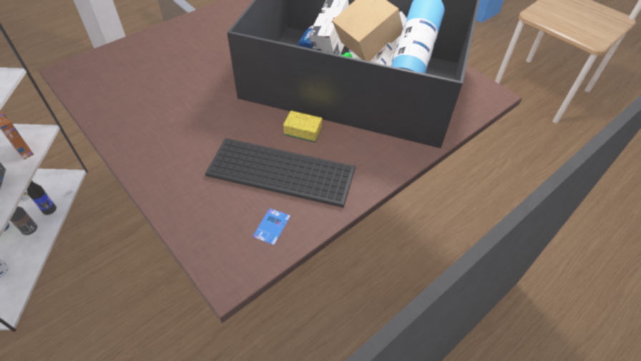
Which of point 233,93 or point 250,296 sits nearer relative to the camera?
point 250,296

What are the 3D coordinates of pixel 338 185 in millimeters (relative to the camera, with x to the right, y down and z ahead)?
(43, 13, 1104)

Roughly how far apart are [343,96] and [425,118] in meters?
0.219

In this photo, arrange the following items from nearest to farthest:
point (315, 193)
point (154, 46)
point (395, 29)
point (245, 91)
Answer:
point (315, 193) < point (395, 29) < point (245, 91) < point (154, 46)

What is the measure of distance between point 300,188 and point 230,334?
0.845 m

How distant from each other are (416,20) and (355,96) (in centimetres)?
24.2

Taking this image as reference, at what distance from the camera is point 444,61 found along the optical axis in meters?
1.452

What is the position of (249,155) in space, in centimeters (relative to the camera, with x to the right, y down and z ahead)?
(-18.4, -6.4, 116.0)

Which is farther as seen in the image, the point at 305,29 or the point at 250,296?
the point at 305,29

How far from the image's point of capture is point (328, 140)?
4.002 feet

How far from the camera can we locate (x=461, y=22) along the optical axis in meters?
1.343

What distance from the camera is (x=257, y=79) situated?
1.239 metres

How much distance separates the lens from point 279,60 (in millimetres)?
1163

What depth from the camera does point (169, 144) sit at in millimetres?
1199

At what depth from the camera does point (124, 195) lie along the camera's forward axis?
2.057 m

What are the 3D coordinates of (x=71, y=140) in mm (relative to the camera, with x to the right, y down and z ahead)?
(-1259, -200, 2267)

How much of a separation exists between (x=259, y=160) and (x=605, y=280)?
156.3 cm

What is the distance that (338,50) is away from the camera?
4.306 ft

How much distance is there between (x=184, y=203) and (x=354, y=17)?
0.643m

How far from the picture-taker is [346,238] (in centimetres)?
193.8

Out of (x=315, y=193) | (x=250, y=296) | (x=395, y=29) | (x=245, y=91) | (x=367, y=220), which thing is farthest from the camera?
(x=367, y=220)

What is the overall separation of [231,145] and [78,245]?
3.674 feet

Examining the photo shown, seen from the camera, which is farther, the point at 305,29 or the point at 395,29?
the point at 305,29
